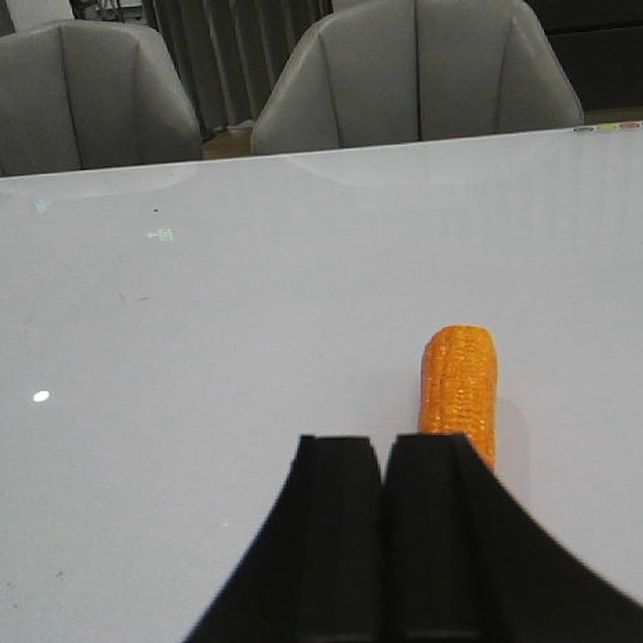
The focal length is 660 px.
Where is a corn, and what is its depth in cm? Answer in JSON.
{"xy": [460, 358], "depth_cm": 35.9}
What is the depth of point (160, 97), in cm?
107.7
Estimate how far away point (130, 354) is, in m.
0.48
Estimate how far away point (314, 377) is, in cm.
43.3
